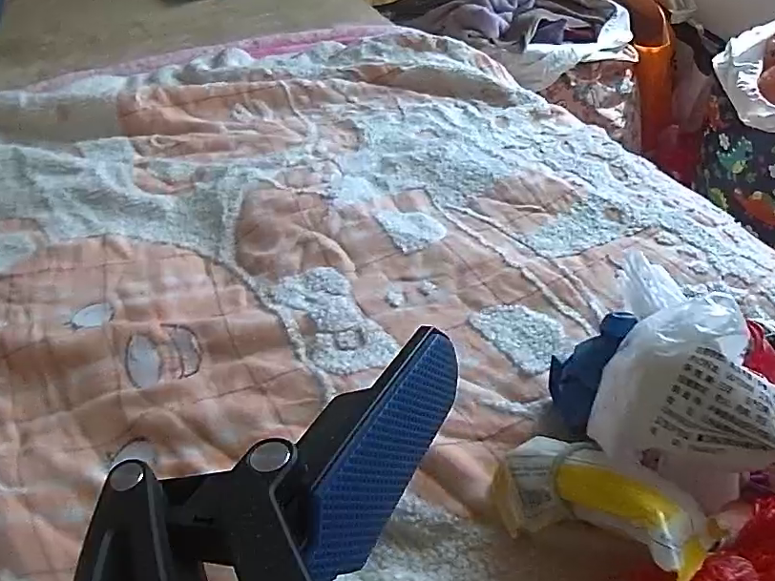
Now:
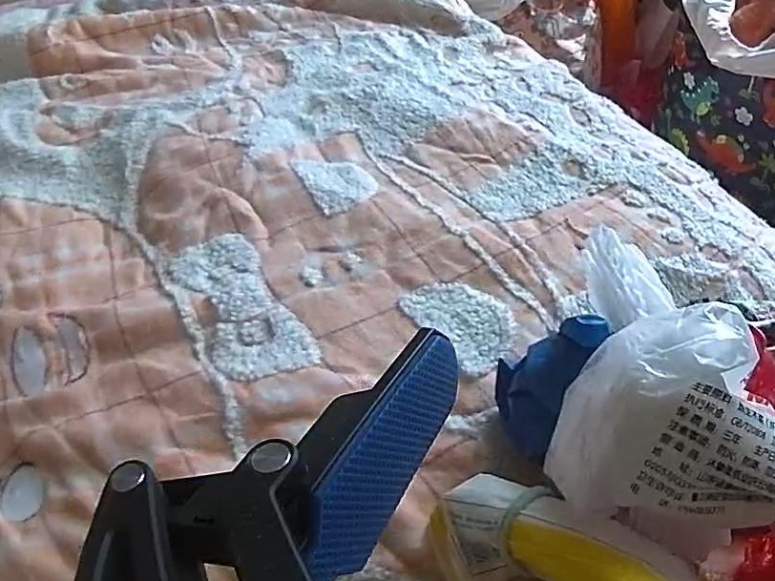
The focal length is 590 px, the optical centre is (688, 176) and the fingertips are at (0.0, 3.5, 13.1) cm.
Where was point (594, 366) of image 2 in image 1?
[623, 347]
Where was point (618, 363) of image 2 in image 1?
[641, 338]
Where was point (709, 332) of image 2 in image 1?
[707, 311]
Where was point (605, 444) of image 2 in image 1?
[630, 398]
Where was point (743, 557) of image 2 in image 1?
[752, 515]
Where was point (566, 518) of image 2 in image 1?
[601, 461]
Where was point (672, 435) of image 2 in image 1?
[680, 386]
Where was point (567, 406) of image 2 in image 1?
[603, 379]
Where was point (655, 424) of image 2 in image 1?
[667, 378]
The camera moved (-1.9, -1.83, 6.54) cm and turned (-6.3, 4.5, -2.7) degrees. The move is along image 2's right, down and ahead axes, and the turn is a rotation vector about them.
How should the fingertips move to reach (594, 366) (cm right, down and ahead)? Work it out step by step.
Same point in image 1: (623, 347)
Lens distortion: small
Corrected for the turn = (623, 347) rotated by (6.3, -4.5, 2.7) degrees = (571, 276)
Parallax in y = 276 - 366 = -90 px
Pixels from centre = 276 - 176 = 100 px
Depth = (focal length * move down - pixels from centre * move ahead) / parallax = (590 * (-1.83) - 100 * 6.54) / (-90) = (-1079.7 - 654) / (-90) = -1733.7 / (-90) = 19.3 cm
Right of the camera ≈ -3.2 cm
Down from the camera ≈ 6.5 cm
From the fingertips = (right, down, depth) - fingertips = (-3.2, 6.5, 19.3) - (0.0, 3.5, 13.1) = (-3.2, 3.0, 6.2) cm
Between the fingers? no
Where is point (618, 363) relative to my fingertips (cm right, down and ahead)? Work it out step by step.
Same point in image 1: (641, 338)
Lens distortion: small
Corrected for the turn = (641, 338) rotated by (6.3, -4.5, 2.7) degrees = (590, 268)
Parallax in y = 268 - 363 = -95 px
Pixels from centre = 268 - 176 = 92 px
Depth = (focal length * move down - pixels from centre * move ahead) / parallax = (590 * (-1.83) - 92 * 6.54) / (-95) = (-1079.7 - 601.68) / (-95) = -1681.38 / (-95) = 17.7 cm
Right of the camera ≈ -2.2 cm
Down from the camera ≈ 5.8 cm
From the fingertips = (right, down, depth) - fingertips = (-2.2, 5.8, 17.7) - (0.0, 3.5, 13.1) = (-2.2, 2.3, 4.6) cm
Between the fingers? no
